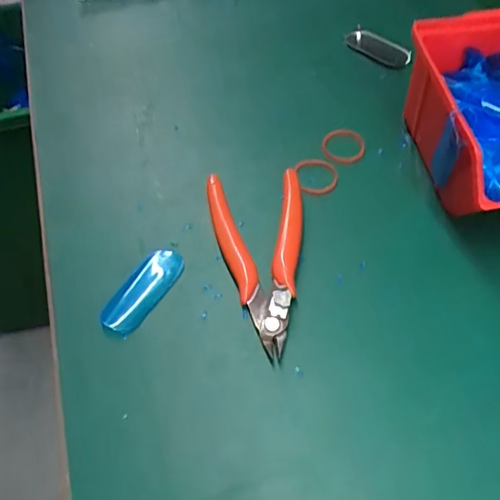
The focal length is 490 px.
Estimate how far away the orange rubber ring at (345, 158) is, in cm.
33.2
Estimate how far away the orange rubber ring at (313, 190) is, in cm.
31.8
